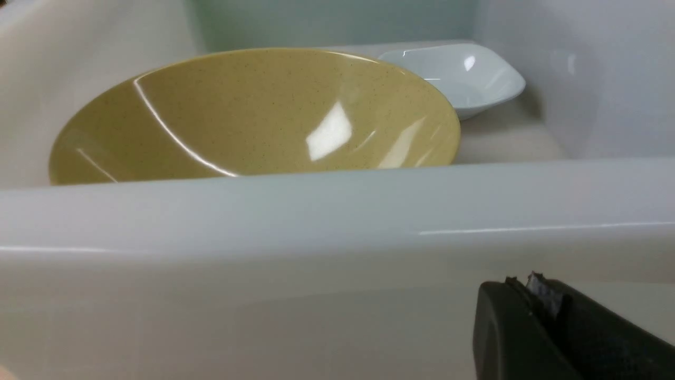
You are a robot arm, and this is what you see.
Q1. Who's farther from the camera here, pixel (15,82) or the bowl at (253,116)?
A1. bowl at (253,116)

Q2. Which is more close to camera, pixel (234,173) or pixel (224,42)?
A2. pixel (234,173)

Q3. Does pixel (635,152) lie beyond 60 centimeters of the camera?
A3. nope

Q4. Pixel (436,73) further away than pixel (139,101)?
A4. yep

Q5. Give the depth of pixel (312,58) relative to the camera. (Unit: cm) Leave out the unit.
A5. 36.5

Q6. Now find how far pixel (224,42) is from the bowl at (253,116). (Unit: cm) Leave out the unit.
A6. 27.5

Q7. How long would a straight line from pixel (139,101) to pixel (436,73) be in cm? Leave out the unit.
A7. 30.2

